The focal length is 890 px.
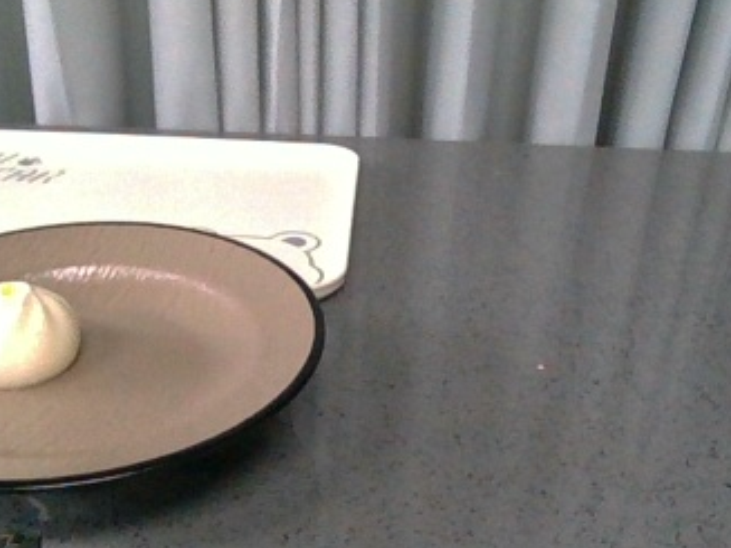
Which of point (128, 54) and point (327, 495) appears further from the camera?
point (128, 54)

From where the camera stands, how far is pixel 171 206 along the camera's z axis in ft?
2.082

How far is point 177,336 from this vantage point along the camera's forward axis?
16.76 inches

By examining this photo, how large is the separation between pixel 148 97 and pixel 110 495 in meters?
0.550

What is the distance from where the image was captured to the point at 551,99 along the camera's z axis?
828 mm

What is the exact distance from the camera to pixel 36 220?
0.605 metres

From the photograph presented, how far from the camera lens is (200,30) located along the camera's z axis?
2.530 ft

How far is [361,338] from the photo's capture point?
48.5cm

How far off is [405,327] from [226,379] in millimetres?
143

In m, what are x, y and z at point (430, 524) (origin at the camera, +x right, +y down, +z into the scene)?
(0.026, 0.100, 0.350)

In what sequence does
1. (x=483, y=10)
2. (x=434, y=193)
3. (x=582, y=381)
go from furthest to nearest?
(x=483, y=10), (x=434, y=193), (x=582, y=381)

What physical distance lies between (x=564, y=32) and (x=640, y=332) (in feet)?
1.232

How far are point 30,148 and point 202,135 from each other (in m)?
0.147

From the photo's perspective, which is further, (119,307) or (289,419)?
(119,307)

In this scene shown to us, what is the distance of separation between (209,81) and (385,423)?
0.477 meters

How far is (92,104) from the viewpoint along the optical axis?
0.811 meters

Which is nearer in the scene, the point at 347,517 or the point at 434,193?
the point at 347,517

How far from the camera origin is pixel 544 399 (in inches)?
17.24

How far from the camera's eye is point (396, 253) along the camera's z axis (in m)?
0.592

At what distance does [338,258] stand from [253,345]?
169 millimetres

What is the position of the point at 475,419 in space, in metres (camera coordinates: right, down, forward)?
(0.051, 0.069, 0.420)

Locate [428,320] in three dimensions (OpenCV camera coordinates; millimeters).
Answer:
(35, 27, 508)

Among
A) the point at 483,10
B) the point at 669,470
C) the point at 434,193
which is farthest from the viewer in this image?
the point at 483,10
